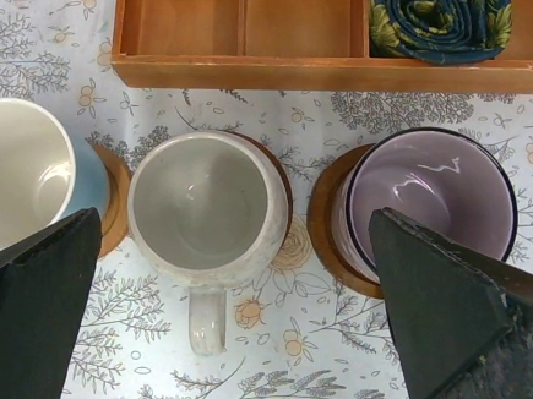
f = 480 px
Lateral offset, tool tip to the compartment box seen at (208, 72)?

2.0 cm to the left

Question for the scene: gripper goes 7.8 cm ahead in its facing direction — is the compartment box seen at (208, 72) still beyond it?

yes

